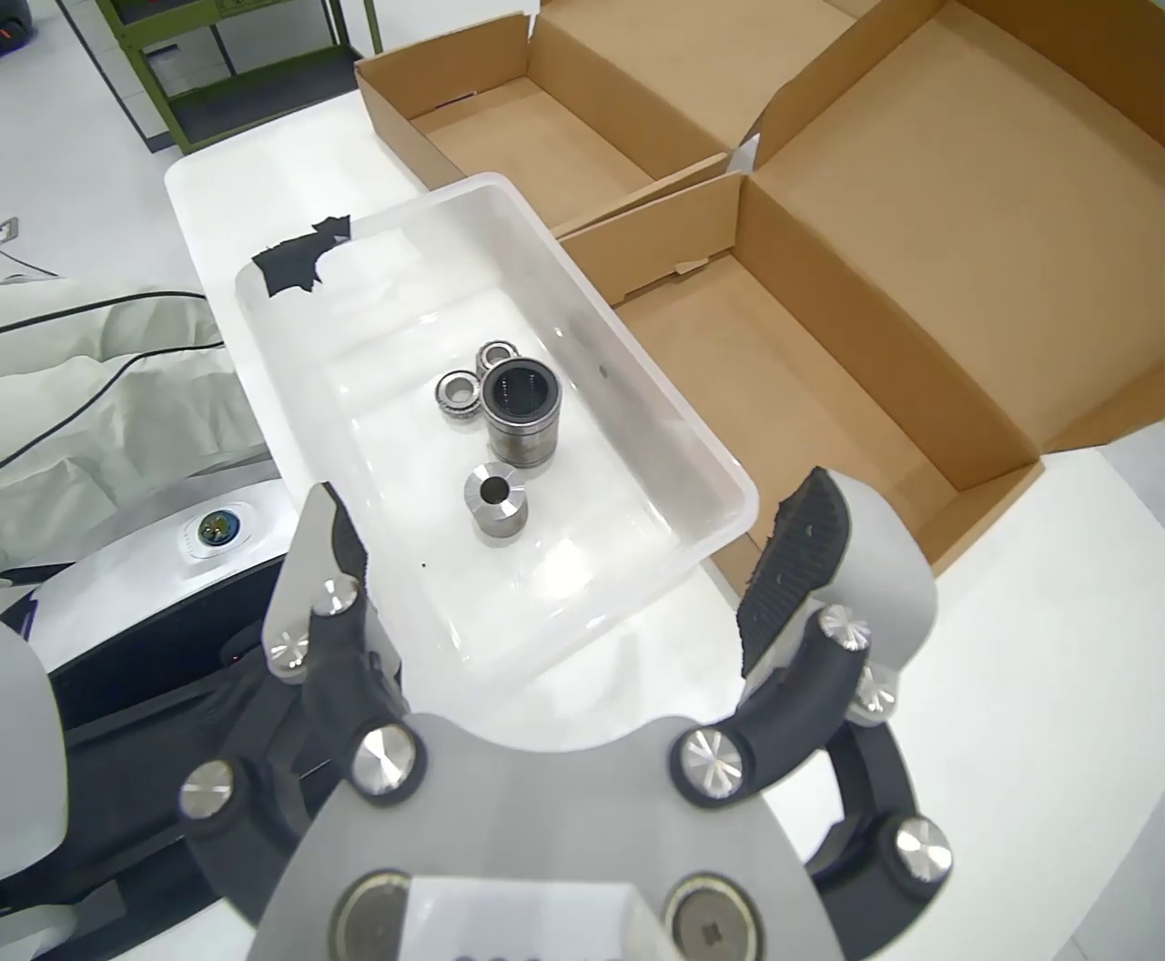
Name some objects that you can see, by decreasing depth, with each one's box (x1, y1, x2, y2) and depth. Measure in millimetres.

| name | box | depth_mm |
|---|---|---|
| green metal cart | [96, 0, 382, 153] | 1164 |
| open brown cardboard box | [357, 0, 854, 236] | 443 |
| small metal ball bearing | [475, 340, 520, 379] | 351 |
| small metal ball bearing | [435, 369, 481, 420] | 345 |
| translucent white plastic bin | [238, 175, 758, 714] | 318 |
| metal cylinder | [481, 358, 562, 468] | 292 |
| open brown cardboard box | [562, 0, 1165, 589] | 285 |
| metal cylinder | [464, 462, 529, 538] | 276 |

